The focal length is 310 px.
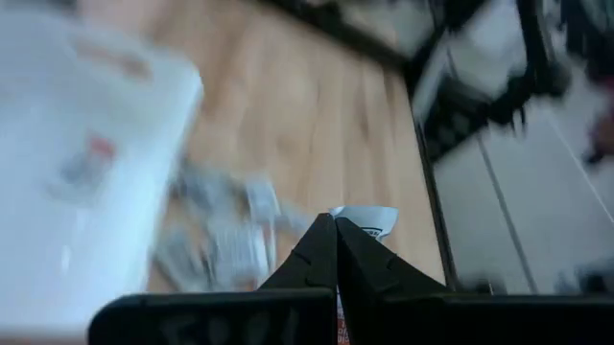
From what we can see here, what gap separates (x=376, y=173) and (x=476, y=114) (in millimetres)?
399

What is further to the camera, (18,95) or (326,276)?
(18,95)

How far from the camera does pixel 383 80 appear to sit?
546 millimetres

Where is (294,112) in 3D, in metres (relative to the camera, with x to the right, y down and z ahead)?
(-0.020, -0.080, 0.393)

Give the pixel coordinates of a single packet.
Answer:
[366, 218]

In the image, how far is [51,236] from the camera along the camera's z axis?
0.207 metres

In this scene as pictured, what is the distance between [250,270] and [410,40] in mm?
549

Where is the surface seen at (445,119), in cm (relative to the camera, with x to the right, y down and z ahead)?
(30.0, -12.5, 68.3)

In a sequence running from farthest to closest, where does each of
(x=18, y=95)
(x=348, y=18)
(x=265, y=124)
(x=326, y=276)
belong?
1. (x=348, y=18)
2. (x=265, y=124)
3. (x=18, y=95)
4. (x=326, y=276)

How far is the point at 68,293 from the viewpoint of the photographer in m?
0.197

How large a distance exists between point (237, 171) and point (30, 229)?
160 millimetres

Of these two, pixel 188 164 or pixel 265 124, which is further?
pixel 265 124

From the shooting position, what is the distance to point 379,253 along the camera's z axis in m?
0.077

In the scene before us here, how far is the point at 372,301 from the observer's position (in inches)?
2.53

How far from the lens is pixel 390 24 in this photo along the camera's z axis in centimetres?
64.0

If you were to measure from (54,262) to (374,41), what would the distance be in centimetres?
55.3

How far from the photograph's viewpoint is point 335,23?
0.536 m

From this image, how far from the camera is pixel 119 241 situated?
22.6 cm
